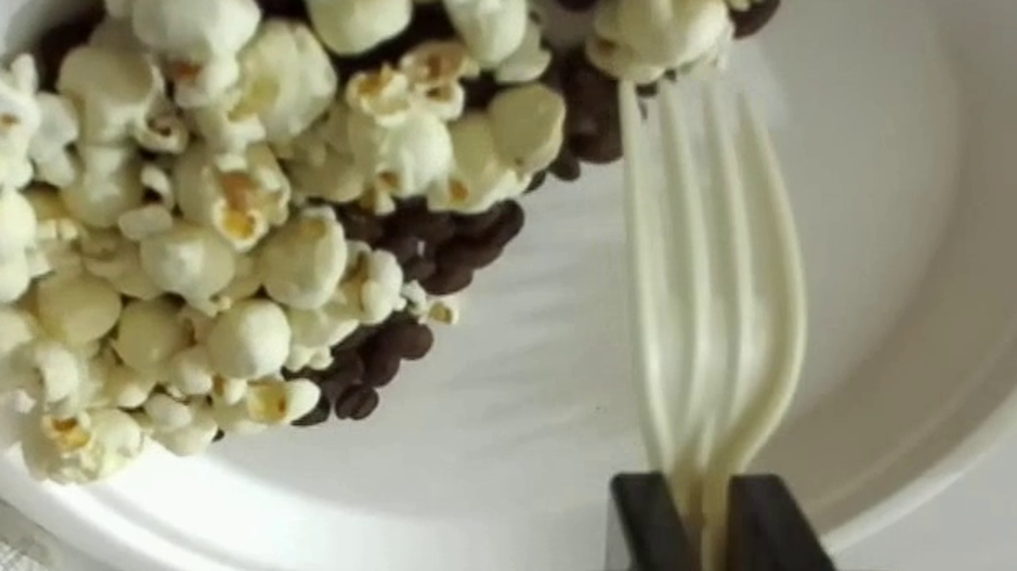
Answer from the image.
* **the cream plastic fork at column 716, row 293 longest dimension:** 2 inches
* **white plate pixel:** column 415, row 512
* **popcorn position in the image:** column 203, row 246
